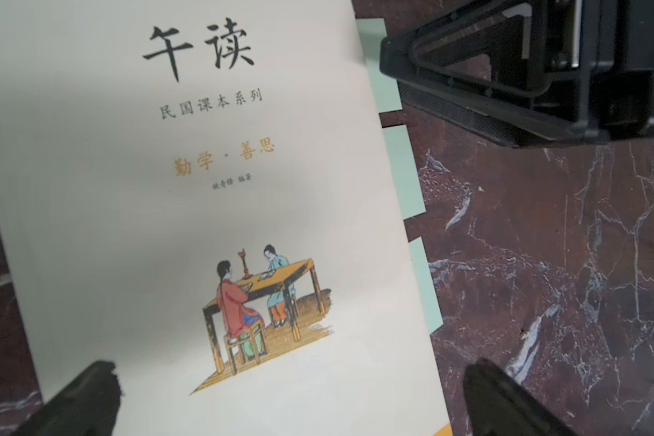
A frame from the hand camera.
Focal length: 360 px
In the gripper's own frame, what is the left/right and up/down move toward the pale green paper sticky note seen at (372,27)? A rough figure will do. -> Right: 5 centimetres, up: 6 centimetres
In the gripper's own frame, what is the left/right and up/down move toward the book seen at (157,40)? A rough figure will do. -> Left: 6 centimetres, up: 6 centimetres
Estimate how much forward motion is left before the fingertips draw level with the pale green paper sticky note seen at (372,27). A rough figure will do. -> 17 centimetres
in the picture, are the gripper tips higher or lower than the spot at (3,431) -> Higher
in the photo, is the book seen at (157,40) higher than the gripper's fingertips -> Yes
